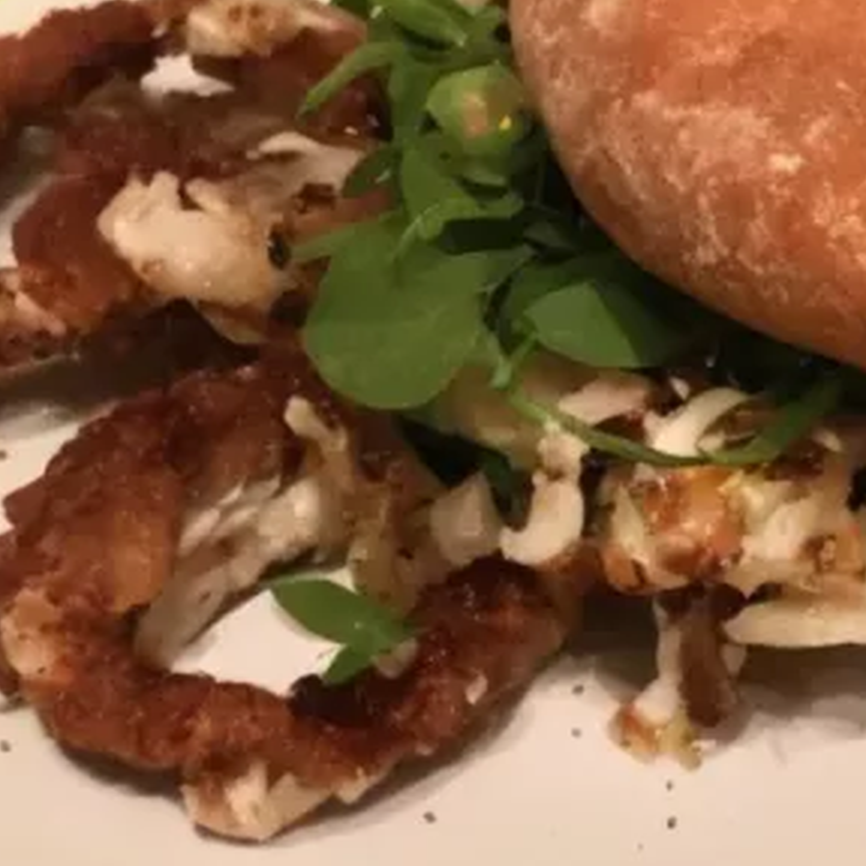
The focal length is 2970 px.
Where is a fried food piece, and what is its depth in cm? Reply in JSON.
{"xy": [208, 548], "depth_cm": 37.9}
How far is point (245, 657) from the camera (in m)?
0.37
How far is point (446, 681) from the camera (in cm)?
36.2
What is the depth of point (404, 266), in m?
0.38
